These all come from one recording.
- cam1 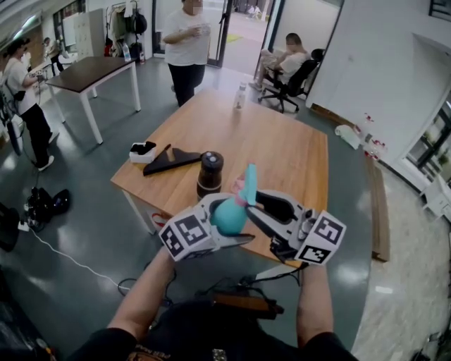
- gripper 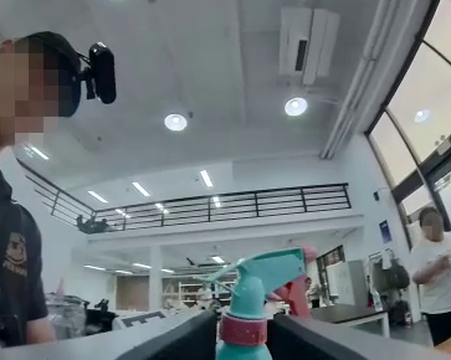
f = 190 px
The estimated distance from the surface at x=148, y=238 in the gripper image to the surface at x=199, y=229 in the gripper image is 1.4m.
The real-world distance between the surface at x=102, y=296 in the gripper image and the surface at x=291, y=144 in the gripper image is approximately 7.6m.
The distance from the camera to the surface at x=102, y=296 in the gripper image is 5.0m.
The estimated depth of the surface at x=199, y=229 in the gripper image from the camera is 4.3m.
